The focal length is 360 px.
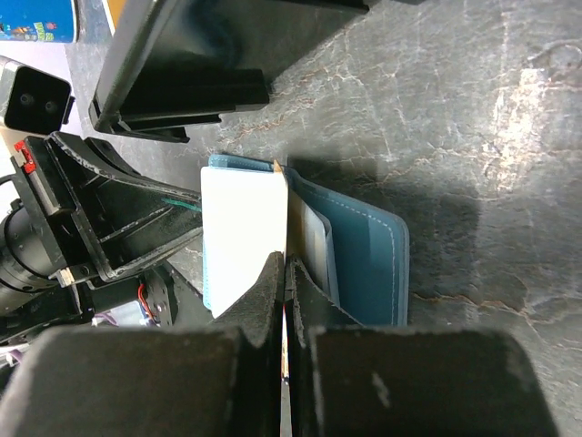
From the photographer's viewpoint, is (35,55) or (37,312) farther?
(35,55)

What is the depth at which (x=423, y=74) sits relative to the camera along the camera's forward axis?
0.113m

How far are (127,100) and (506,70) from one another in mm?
119

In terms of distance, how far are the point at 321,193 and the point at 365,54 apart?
55 mm

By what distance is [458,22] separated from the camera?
10.1 cm

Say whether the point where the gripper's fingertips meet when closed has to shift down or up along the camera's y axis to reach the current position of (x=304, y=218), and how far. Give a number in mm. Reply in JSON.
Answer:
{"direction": "up", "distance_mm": 18}

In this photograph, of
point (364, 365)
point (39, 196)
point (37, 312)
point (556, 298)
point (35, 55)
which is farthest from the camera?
point (35, 55)

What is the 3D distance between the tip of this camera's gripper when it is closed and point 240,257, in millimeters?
63

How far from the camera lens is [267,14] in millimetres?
104

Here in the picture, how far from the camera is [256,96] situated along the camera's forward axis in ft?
0.535

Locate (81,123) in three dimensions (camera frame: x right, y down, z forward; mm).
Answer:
(-320, -148, 544)

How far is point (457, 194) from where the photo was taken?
11.4cm

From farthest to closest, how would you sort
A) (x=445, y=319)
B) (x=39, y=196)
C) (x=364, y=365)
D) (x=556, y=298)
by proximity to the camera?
1. (x=39, y=196)
2. (x=445, y=319)
3. (x=556, y=298)
4. (x=364, y=365)

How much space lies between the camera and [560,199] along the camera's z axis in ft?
0.304

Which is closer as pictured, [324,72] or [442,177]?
[442,177]

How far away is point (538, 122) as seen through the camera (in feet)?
0.303

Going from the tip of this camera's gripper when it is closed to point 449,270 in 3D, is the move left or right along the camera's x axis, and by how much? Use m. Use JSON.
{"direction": "right", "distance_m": 0.058}

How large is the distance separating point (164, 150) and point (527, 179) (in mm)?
273

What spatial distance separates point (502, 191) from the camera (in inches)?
4.07

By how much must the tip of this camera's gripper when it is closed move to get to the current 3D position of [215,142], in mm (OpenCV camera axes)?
(-46, -67, 80)

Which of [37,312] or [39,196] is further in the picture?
[37,312]

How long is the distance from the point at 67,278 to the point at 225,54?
16.1 centimetres

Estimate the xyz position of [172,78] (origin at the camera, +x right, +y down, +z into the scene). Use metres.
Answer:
(-0.043, -0.052, 0.130)

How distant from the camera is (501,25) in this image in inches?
3.69

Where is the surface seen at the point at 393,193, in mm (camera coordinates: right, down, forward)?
(39, -10, 133)

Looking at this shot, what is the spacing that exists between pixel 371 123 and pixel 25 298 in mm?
271

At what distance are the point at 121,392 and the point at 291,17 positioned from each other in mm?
114
